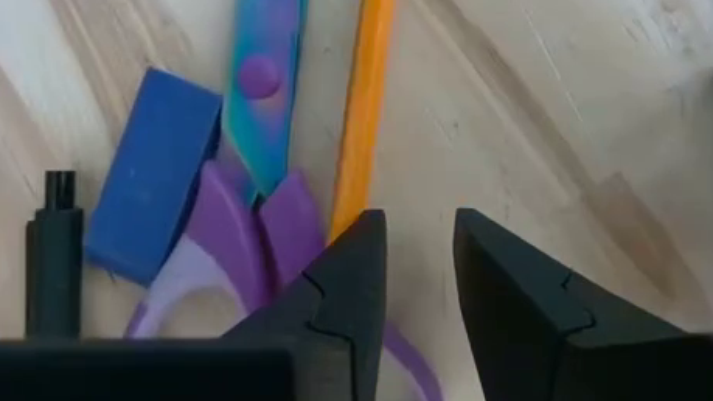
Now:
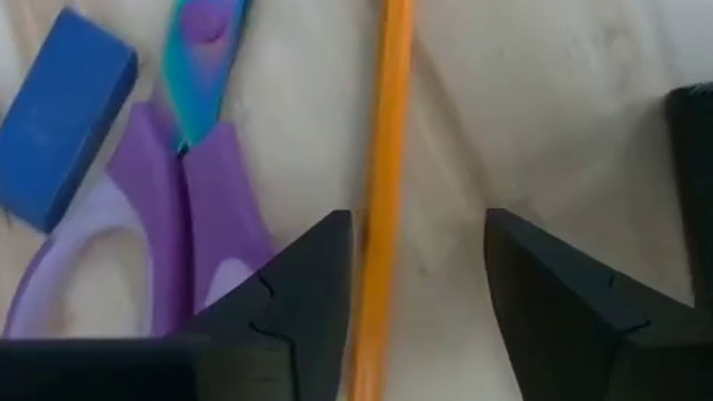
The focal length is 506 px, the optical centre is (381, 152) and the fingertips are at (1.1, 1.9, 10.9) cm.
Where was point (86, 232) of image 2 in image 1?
[175, 295]
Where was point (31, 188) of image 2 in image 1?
[138, 244]
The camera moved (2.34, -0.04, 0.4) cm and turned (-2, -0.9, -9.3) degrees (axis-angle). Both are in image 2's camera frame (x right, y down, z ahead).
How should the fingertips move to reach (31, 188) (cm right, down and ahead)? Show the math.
Same point in image 1: (138, 244)
Lens distortion: small
Corrected for the turn = (138, 244) rotated by (2, 0.9, 9.3) degrees = (139, 186)
Shift in x = 139 - 31 = 108 px
Pixels from centre = 139 - 381 = -242 px
Depth = (focal length * move right - pixels from centre * move ahead) / shift = (506 * 2.34 - (-242) * 0.4) / 108 = (1184.04 - (-96.8)) / 108 = 1280.84 / 108 = 11.9 cm
Right of the camera = (x - centre x) * depth / focal length = (31 - 381) * 11.9 / 506 = -8.2 cm
Down from the camera = (y - centre y) * depth / focal length = (188 - 152) * 11.9 / 506 = 0.8 cm
From the fingertips = (right, down, depth) - fingertips = (-8.2, 0.8, 11.9) - (1.1, 1.9, 10.9) = (-9.3, -1.1, 1.0) cm
Between the fingers? no
